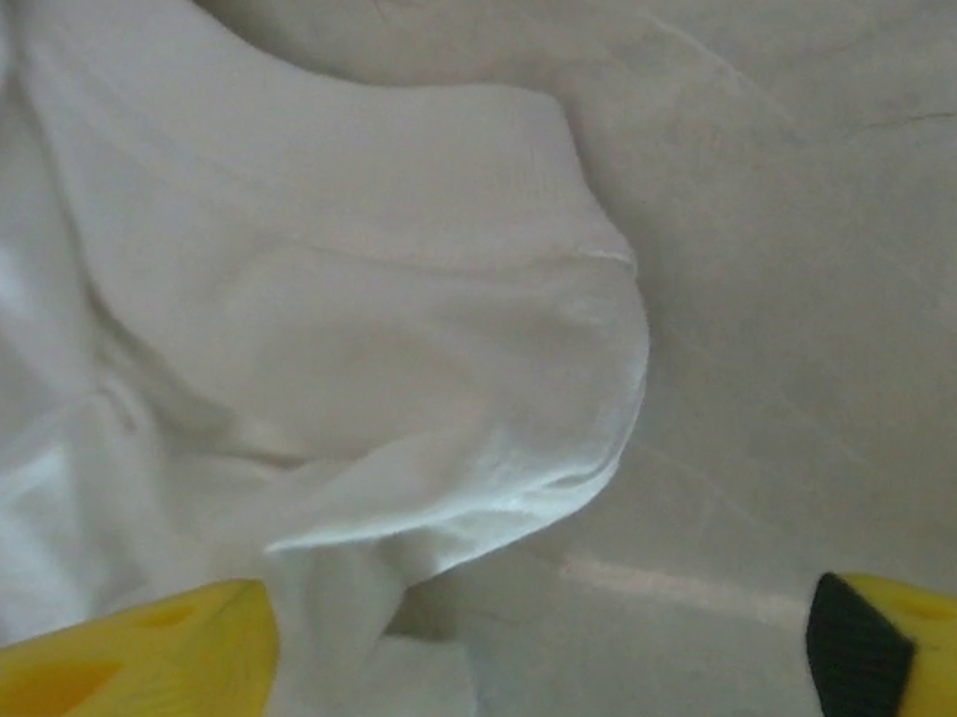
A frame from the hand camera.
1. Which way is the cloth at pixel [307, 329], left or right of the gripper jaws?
left
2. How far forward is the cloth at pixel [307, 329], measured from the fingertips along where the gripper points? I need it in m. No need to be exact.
0.05 metres
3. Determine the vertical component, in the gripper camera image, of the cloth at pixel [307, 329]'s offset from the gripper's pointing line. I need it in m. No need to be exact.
0.02 metres up
